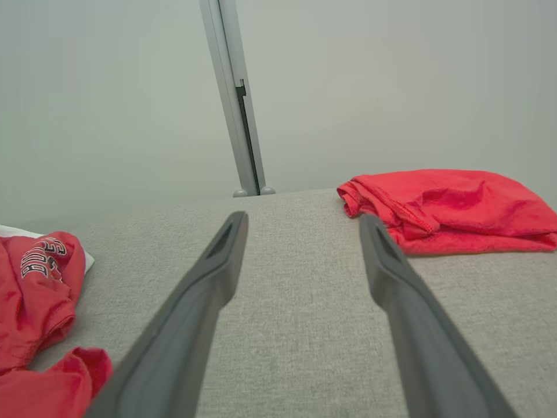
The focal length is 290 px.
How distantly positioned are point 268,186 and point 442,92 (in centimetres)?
45.0

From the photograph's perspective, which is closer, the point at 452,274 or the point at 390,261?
the point at 390,261

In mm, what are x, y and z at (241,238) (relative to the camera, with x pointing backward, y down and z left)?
(-97, 10, 12)

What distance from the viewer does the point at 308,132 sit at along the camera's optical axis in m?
0.643

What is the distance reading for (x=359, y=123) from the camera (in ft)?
2.043

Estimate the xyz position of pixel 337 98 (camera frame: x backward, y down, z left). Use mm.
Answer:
(-601, -239, -127)

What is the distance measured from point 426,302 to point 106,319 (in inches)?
10.23

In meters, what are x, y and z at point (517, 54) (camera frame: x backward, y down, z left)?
(-0.519, -0.320, -0.492)

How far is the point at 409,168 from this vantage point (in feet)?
2.170

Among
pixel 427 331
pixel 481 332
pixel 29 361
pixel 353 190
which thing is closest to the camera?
pixel 427 331

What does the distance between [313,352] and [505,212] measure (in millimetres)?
226

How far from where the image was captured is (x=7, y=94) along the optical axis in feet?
2.156

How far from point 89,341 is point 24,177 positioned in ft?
2.477

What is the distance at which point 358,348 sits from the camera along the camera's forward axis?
0.619ft

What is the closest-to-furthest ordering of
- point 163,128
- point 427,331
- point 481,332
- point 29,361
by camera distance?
point 427,331 < point 481,332 < point 29,361 < point 163,128

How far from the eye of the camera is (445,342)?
5.9 cm

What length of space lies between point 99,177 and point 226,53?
17.52 inches

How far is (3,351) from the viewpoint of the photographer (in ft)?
0.675

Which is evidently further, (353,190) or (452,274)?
(353,190)

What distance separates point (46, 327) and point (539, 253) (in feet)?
1.363

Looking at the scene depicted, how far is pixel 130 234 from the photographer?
36.7cm

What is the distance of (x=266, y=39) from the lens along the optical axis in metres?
0.558

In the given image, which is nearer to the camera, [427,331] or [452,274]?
[427,331]
